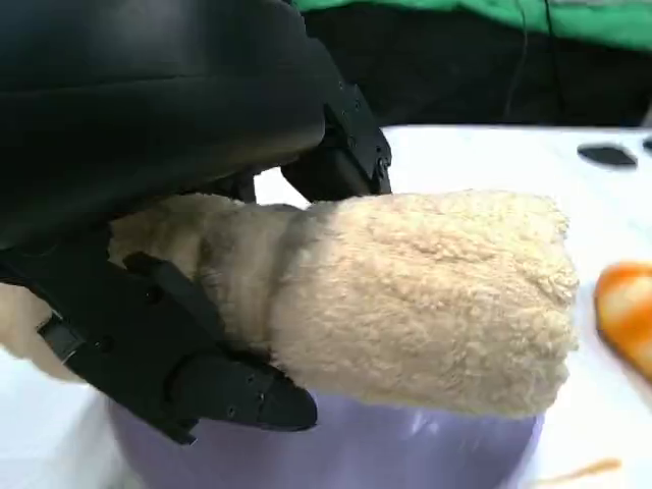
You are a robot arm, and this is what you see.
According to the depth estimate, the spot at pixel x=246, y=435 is 167 mm from the camera.
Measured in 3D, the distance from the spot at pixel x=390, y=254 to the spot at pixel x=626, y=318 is 178 mm.
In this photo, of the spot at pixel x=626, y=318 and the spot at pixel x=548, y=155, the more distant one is the spot at pixel x=548, y=155.
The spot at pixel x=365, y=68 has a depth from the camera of 749 mm.
